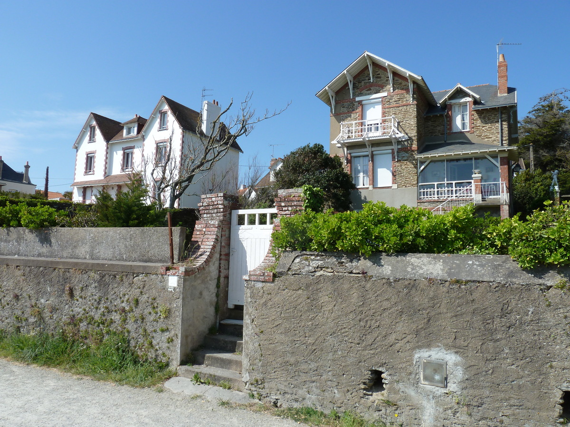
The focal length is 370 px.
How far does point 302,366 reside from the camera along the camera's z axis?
4.77 meters

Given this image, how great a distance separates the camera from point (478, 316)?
3963 mm

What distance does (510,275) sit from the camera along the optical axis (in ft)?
12.7

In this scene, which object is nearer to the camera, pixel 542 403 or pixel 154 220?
pixel 542 403

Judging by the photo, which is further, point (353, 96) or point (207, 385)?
point (353, 96)

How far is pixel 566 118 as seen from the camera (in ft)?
94.7

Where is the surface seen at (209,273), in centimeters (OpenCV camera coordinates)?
(-127, 102, 621)

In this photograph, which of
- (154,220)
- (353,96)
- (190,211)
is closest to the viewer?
(154,220)

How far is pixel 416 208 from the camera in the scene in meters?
4.78

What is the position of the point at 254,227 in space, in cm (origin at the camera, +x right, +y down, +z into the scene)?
(-53, 24, 643)

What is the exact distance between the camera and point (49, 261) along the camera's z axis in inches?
274

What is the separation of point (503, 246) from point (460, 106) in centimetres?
1709

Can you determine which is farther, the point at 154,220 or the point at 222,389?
the point at 154,220

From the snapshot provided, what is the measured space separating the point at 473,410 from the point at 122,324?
204 inches

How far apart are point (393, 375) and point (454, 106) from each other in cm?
1808

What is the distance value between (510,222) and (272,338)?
3221mm

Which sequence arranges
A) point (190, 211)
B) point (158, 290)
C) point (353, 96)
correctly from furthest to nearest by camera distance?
1. point (353, 96)
2. point (190, 211)
3. point (158, 290)

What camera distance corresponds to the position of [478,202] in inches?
642

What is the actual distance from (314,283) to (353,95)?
1663 centimetres

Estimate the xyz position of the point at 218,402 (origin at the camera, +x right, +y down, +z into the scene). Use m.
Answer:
(-0.88, 2.51, 4.91)

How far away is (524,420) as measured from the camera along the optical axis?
146 inches

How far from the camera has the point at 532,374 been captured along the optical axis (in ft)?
12.2

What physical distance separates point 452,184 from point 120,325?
52.2 ft
